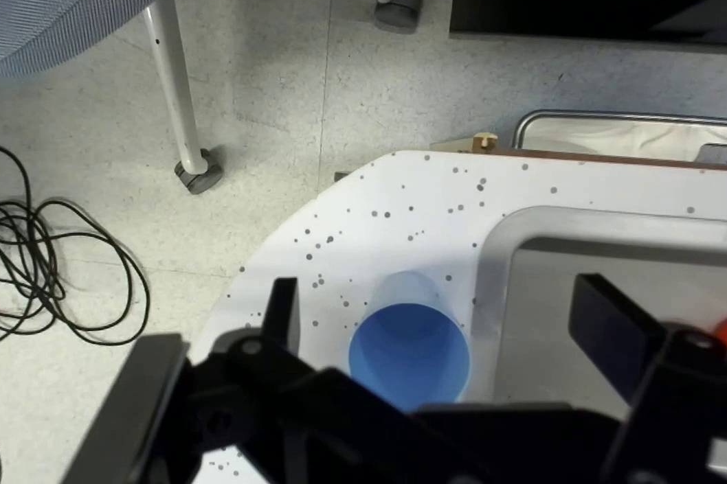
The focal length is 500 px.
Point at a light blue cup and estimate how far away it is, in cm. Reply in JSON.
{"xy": [409, 349], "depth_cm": 19.3}
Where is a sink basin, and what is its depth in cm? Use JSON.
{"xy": [701, 270], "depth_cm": 30.3}
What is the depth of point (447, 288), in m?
0.263
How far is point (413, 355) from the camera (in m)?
0.192
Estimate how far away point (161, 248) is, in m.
0.915
